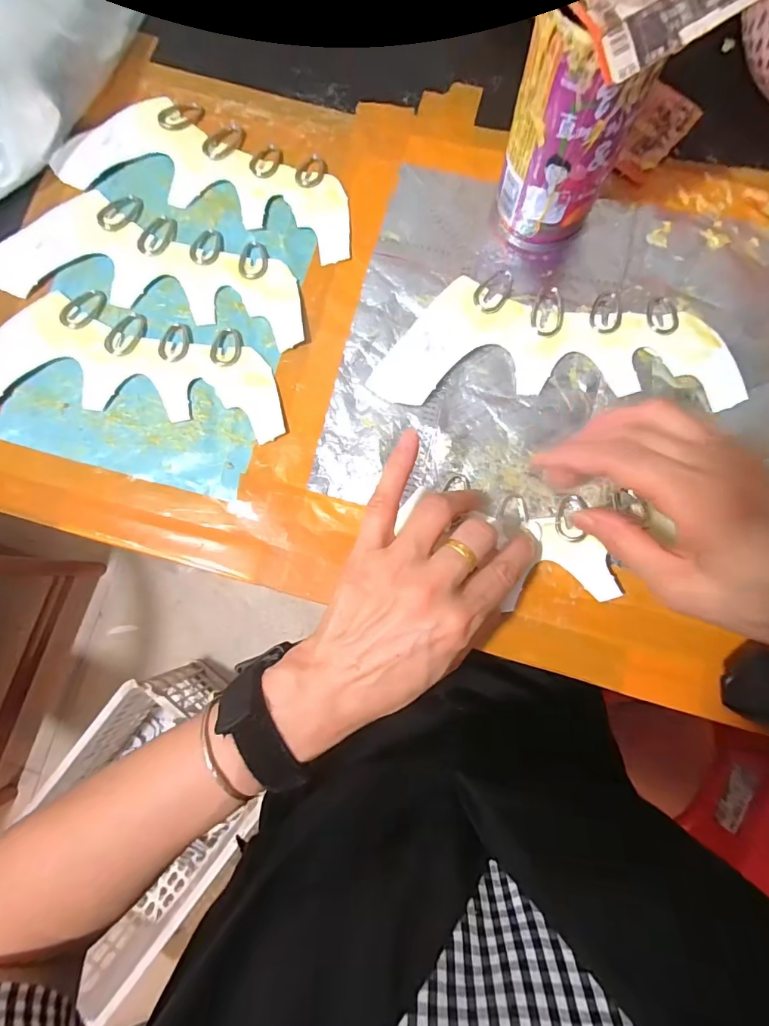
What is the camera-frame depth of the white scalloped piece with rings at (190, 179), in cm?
32.6
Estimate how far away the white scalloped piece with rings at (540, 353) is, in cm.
29.6
